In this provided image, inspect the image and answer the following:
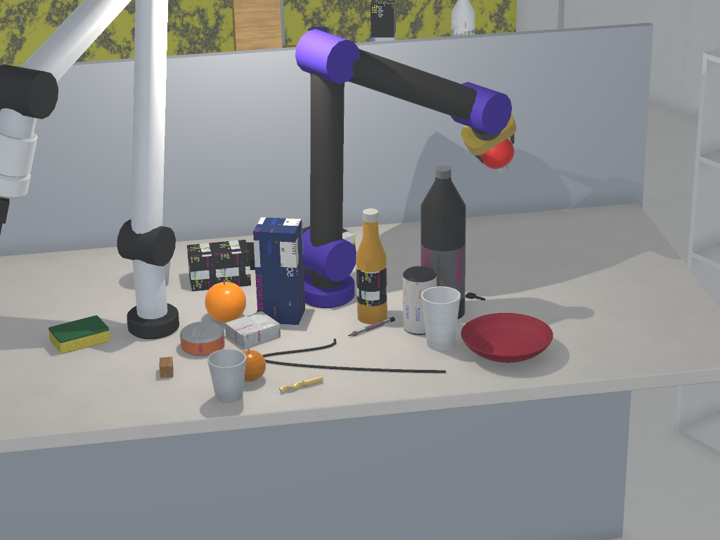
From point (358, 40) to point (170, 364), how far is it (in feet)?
13.797

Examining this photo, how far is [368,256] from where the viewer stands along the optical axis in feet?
10.341

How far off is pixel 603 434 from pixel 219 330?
1.255m

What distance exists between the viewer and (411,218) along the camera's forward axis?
3.650 metres

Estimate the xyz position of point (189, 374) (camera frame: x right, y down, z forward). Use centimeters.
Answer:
(-32.1, 19.6, 304.6)

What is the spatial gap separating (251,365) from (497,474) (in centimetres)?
118.3

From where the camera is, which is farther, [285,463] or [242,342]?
[285,463]

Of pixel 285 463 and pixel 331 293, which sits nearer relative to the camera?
pixel 331 293

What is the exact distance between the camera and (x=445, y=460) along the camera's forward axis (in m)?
3.945

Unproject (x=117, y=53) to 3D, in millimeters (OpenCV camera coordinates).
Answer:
(-948, -849, 6342)

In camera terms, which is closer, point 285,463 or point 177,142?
point 177,142

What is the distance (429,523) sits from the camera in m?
4.018

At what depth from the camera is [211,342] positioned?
3098 millimetres

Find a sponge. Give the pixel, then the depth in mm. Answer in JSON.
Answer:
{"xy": [79, 334], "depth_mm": 3136}

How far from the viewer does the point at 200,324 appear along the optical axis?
315.2cm

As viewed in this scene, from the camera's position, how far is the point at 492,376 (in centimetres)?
301.6

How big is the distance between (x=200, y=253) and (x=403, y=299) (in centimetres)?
46.5

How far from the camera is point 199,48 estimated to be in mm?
6566
